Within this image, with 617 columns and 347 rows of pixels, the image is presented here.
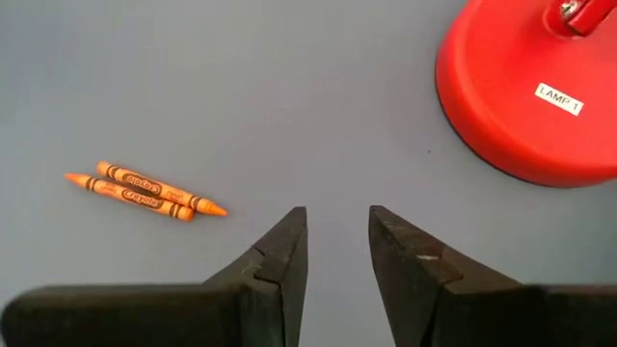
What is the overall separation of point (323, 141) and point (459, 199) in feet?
0.305

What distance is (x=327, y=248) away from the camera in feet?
0.629

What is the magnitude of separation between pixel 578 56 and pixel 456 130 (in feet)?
0.265

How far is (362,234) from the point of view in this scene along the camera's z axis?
193 millimetres

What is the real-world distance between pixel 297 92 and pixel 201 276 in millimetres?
135

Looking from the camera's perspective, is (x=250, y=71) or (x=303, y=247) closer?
(x=303, y=247)

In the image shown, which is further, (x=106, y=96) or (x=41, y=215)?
(x=106, y=96)

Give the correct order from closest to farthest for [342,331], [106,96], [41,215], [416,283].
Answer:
[416,283]
[342,331]
[41,215]
[106,96]

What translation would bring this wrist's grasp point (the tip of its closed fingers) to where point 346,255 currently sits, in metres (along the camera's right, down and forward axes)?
(0.013, 0.031, 0.081)

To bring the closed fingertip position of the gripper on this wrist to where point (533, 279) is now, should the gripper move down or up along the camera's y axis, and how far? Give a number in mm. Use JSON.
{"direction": "down", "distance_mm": 43}

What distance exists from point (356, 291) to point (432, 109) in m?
0.128

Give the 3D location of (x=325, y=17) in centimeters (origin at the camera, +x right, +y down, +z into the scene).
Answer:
(1.3, -11.6, 23.3)

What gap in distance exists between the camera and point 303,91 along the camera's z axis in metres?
0.219

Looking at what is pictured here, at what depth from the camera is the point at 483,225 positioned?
0.191m

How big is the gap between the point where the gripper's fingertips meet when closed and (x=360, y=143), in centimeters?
10.8

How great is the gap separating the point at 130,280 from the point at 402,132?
7.68 inches

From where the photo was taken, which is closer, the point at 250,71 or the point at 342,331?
the point at 342,331

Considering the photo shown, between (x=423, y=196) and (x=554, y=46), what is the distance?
0.120 metres

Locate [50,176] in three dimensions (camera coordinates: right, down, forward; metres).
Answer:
(-0.173, 0.002, 0.210)

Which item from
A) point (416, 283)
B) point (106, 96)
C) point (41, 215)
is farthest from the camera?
point (106, 96)

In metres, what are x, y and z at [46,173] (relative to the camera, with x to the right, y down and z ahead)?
(-0.177, 0.000, 0.211)

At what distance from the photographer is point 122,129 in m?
0.217

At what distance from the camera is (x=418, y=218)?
0.636 feet

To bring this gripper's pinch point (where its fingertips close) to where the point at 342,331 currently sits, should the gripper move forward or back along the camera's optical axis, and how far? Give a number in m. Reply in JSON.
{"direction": "forward", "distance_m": 0.071}

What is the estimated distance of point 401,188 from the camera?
0.199m

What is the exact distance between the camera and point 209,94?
0.724 feet

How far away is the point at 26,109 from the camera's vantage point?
0.736 feet
